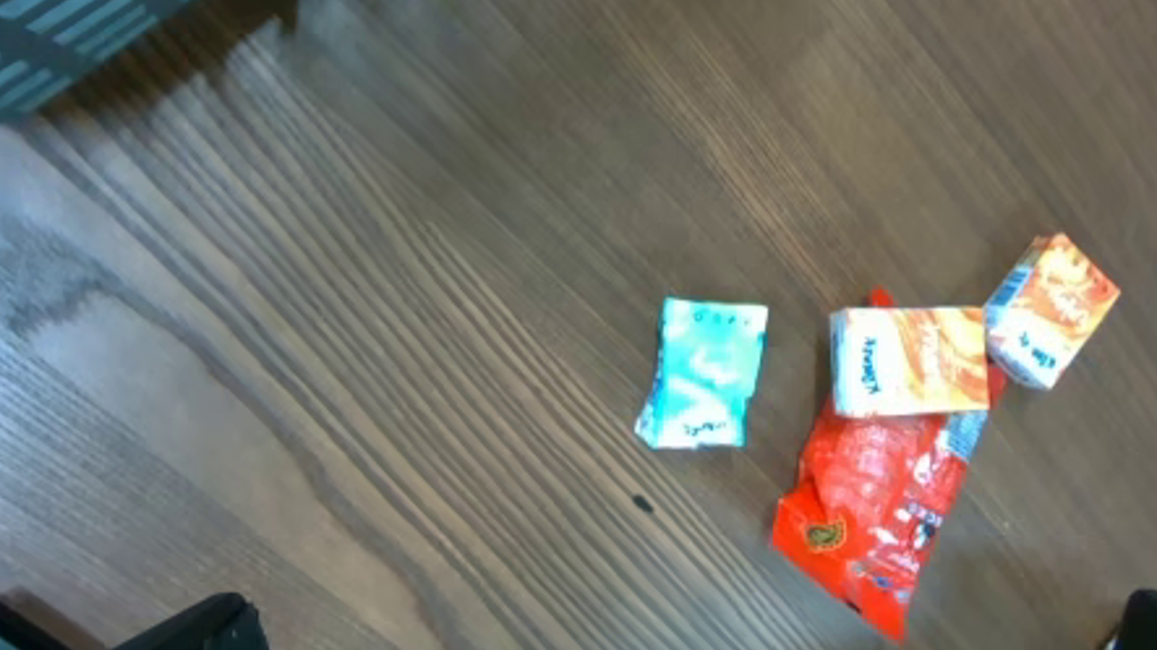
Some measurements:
Camera distance of the red pouch (cm)?
Answer: 43.2 cm
What gripper opening do I need for the orange carton seen at (1046, 309) (cm)?
Answer: 7.6 cm
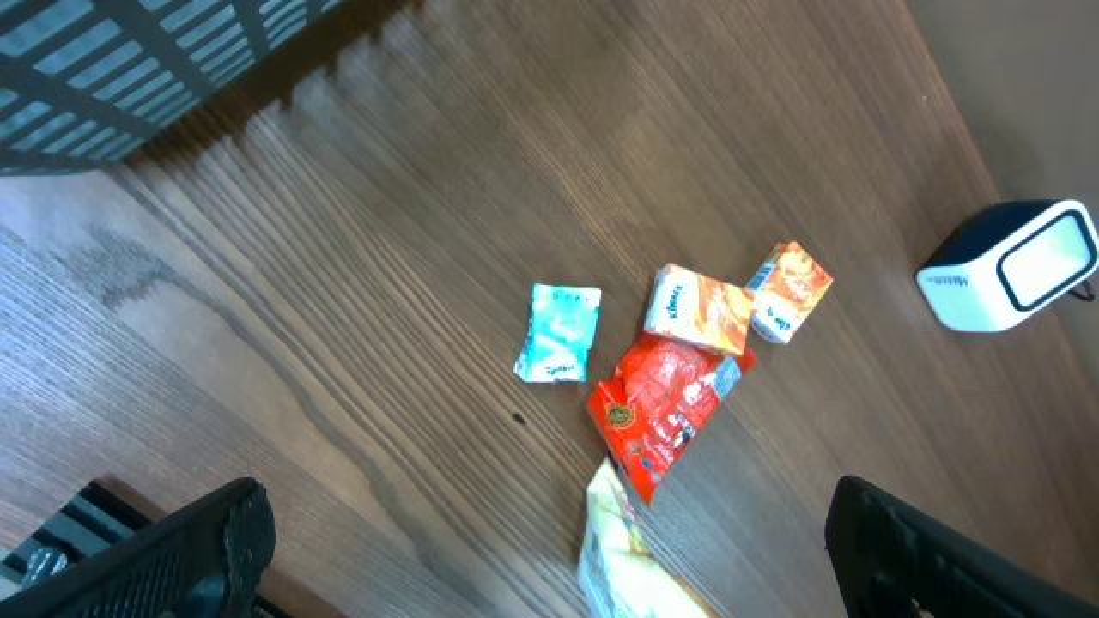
Camera distance of the orange carton seen at (792, 282) (cm)?
Answer: 46.7 cm
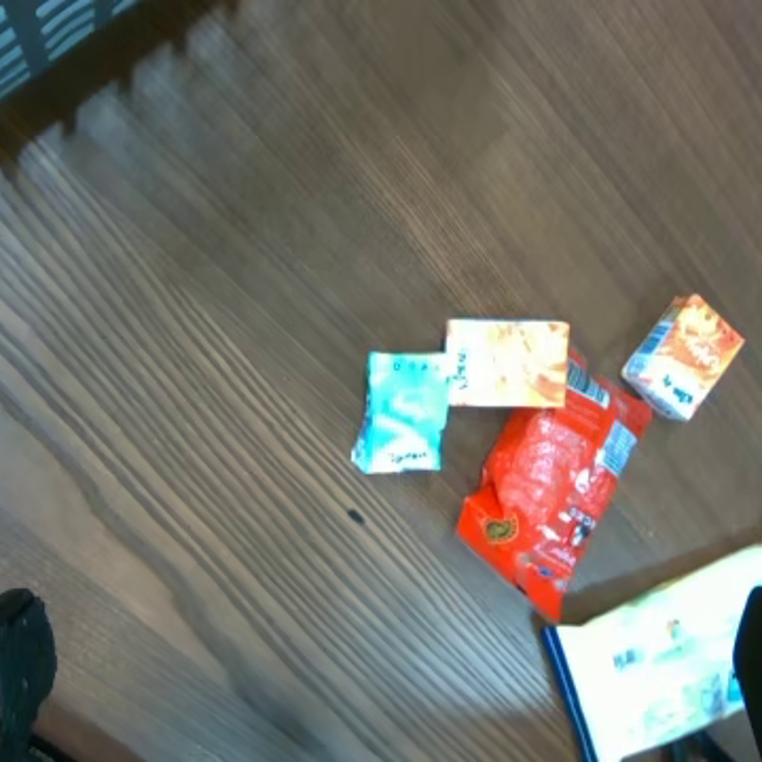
Camera distance of the orange carton seen at (678, 363) (cm)?
Answer: 46.6 cm
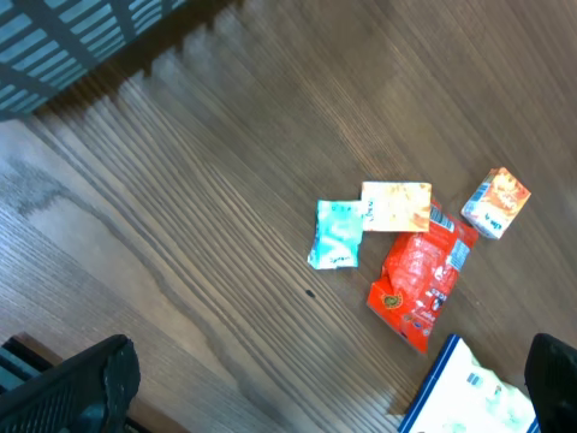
Camera distance of the red pouch (cm)?
Answer: 43.0 cm
